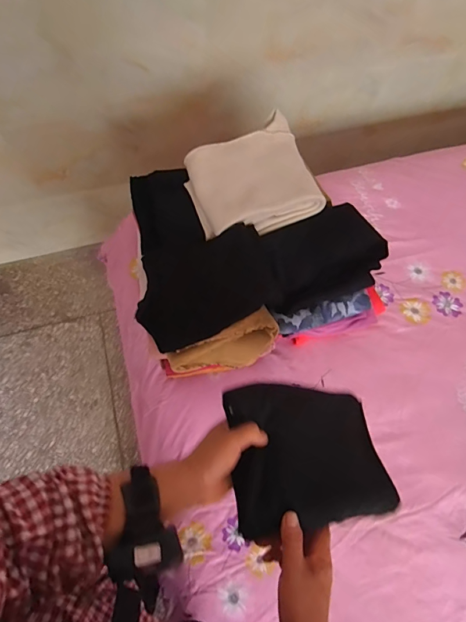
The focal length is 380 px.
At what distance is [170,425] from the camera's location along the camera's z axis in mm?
778

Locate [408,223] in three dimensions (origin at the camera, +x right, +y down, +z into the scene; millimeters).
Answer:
(446, -223, 964)

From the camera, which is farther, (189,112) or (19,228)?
(19,228)

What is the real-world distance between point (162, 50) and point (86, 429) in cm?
112.3

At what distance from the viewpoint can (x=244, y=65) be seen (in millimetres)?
1030

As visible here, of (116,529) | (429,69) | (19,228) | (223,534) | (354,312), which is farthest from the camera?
(19,228)

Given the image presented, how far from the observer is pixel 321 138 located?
131.1cm

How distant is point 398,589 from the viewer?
67.4cm

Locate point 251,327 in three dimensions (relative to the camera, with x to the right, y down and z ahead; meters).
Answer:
(0.035, 0.031, 0.708)

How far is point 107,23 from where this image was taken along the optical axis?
866 millimetres

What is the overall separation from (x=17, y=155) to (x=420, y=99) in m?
1.300

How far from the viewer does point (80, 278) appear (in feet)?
4.749

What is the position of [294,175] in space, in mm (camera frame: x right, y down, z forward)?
(124, -273, 761)

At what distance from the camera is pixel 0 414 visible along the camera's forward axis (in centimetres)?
124.7

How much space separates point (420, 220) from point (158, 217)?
66.2 cm

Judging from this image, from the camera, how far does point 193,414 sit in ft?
2.573

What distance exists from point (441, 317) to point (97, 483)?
0.810m

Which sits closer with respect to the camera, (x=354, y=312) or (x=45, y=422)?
(x=354, y=312)

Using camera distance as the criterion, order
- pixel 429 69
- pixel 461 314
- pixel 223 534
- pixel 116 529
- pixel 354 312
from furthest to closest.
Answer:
pixel 429 69 > pixel 461 314 > pixel 354 312 > pixel 223 534 > pixel 116 529

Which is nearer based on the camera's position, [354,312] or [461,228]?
[354,312]

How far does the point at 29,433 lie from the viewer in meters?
1.227

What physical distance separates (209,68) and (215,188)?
499mm

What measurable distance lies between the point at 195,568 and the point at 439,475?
0.494 m
